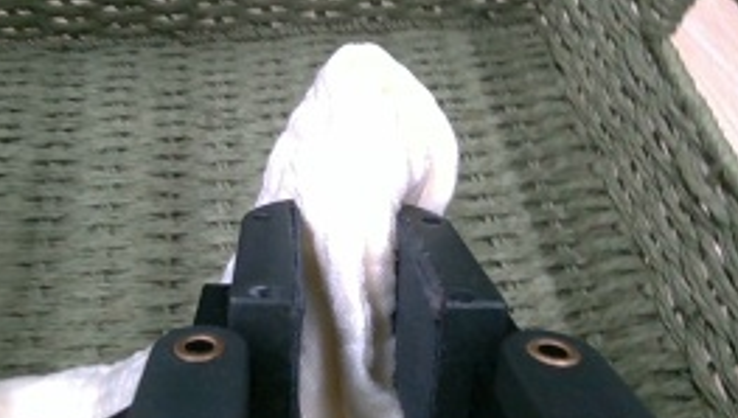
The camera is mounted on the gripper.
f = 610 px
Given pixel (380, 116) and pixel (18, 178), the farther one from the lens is pixel (18, 178).
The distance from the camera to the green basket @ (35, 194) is 9.4in.
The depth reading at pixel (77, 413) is 7.2in.
